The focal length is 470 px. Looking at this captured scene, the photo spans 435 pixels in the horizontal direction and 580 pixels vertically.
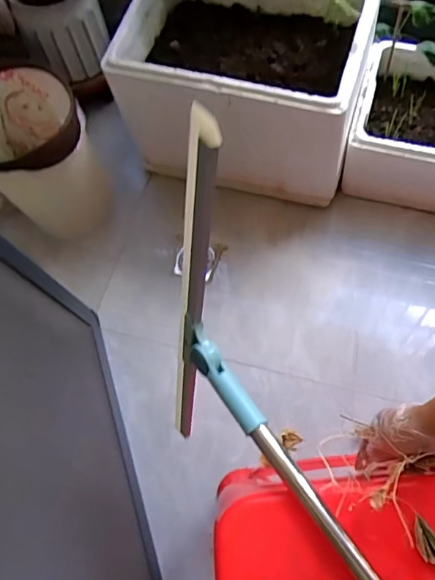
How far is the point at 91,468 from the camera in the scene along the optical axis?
0.919m

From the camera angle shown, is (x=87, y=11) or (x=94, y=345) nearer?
(x=94, y=345)

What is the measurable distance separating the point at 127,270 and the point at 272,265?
1.166 ft

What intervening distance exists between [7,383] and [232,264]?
52.5cm

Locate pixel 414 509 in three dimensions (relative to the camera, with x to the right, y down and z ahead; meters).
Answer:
(0.194, 0.217, 0.415)

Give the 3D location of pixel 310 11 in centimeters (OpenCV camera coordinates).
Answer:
(20.6, -58.1, 107.4)

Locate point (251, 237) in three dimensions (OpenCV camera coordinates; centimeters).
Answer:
(8.5, -11.5, 112.6)

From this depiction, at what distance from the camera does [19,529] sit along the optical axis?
0.816m

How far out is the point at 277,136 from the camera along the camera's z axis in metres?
0.972

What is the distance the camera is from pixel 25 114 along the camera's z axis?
1092mm

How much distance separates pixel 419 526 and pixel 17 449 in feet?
2.377

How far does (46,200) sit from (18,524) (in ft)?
2.207

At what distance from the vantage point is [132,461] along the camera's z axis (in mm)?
967

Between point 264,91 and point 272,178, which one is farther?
point 272,178

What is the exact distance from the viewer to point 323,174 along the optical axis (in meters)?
1.037

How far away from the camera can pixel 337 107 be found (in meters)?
0.875

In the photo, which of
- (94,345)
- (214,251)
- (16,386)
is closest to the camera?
(16,386)

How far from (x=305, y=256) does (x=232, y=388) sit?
0.685m

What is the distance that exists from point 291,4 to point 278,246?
49.8cm

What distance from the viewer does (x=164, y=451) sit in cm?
99.7

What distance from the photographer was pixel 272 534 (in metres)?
0.427

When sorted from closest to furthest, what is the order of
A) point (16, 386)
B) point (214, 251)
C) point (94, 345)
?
point (16, 386) < point (94, 345) < point (214, 251)

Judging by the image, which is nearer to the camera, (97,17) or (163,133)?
(163,133)
